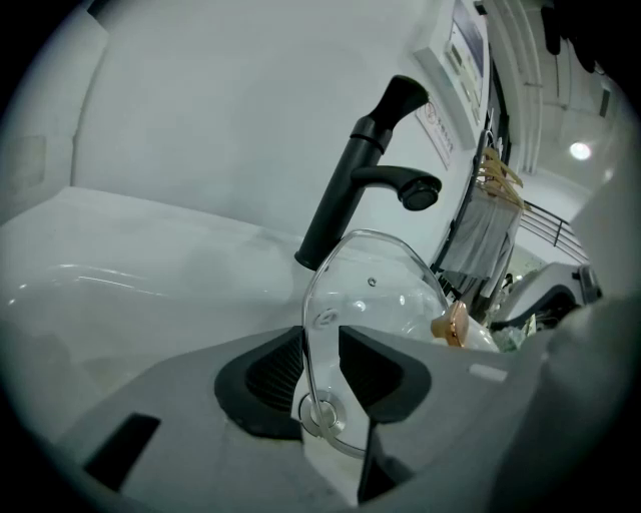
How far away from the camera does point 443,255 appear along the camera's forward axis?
1.676 feet

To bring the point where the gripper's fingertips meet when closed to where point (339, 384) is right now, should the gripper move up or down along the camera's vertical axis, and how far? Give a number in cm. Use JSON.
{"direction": "down", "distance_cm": 12.7}

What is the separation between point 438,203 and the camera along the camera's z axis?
421 mm

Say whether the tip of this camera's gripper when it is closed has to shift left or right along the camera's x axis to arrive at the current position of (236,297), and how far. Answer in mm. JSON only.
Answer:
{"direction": "left", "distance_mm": 75}

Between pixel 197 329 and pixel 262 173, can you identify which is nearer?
pixel 197 329

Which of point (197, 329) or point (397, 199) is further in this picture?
point (397, 199)

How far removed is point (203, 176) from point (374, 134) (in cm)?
21.5

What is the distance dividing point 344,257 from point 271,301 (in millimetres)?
147

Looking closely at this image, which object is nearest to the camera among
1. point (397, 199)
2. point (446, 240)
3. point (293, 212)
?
point (293, 212)

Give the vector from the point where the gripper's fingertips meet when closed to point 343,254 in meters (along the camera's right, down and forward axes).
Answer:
(0.029, -0.051, 0.137)

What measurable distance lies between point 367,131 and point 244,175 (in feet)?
0.548

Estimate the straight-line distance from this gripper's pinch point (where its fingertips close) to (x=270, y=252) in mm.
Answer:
101

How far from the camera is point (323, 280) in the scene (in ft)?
0.575

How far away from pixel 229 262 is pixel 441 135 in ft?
1.961

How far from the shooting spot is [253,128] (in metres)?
0.163

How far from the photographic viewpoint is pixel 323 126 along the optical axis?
0.652ft

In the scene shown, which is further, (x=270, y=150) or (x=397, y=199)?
(x=397, y=199)

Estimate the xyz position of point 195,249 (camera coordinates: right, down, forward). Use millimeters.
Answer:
(-113, -3, 115)

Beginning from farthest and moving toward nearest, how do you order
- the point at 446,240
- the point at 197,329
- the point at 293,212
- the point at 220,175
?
the point at 446,240
the point at 293,212
the point at 220,175
the point at 197,329

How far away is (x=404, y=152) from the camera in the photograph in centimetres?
28.4

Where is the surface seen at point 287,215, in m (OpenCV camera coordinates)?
(-0.054, -0.062, 0.246)

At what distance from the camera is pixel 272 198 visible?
8.74 inches

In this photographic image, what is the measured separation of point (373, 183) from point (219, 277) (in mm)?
152

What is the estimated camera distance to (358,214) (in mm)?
309

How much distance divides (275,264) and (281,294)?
3.6 cm

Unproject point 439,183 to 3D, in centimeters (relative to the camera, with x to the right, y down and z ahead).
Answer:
(7.3, -4.3, 7.4)

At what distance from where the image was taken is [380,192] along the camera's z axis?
1.006 feet
